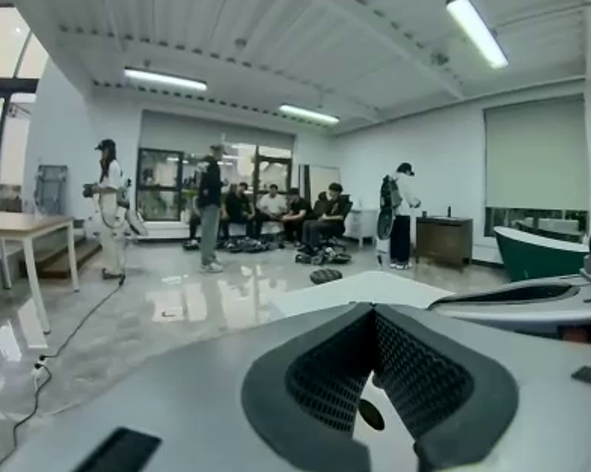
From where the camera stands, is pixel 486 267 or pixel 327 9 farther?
pixel 486 267

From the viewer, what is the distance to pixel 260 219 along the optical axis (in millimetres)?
5034

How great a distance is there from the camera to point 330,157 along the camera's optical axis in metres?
5.511

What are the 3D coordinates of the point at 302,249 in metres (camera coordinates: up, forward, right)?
(-0.236, 4.060, 0.111)

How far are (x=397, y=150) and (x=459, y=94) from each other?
168.8 cm

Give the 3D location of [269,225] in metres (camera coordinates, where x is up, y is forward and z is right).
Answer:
(0.228, 5.280, -0.591)

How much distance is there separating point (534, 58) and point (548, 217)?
7.274 ft

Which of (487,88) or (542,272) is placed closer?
(542,272)

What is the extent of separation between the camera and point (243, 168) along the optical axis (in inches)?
206.27

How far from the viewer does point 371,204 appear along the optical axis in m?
4.715

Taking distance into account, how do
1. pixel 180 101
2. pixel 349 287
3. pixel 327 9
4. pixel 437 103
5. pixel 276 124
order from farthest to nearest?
pixel 276 124 > pixel 180 101 > pixel 437 103 > pixel 327 9 > pixel 349 287

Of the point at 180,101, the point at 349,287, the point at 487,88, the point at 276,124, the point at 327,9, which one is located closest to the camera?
the point at 349,287

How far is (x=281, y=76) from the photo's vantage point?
10.113ft

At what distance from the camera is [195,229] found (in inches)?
177.40

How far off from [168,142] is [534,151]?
21.258 ft

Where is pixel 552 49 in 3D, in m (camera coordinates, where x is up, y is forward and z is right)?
(2.040, 0.908, 2.726)

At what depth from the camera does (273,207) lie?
5290mm

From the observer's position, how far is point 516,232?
1.963 meters

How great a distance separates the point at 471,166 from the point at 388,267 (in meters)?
2.103

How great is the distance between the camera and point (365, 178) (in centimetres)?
478.9

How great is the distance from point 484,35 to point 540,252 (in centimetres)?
232.7

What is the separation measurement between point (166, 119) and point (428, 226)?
5321 millimetres

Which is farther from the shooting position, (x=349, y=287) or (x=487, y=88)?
(x=487, y=88)
